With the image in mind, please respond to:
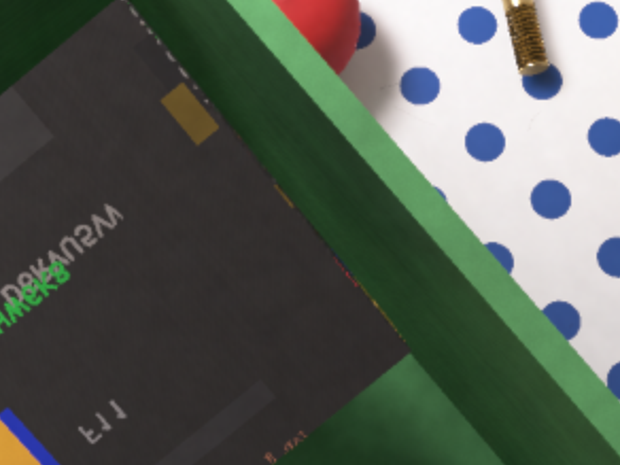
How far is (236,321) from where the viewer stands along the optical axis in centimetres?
46.8

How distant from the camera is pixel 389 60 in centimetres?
72.3

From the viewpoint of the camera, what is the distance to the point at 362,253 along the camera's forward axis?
2.004ft

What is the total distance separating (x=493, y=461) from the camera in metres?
0.673

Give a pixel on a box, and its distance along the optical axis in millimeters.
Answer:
(37,357), 464 millimeters

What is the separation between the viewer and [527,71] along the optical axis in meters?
0.708

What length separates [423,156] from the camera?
2.333 feet
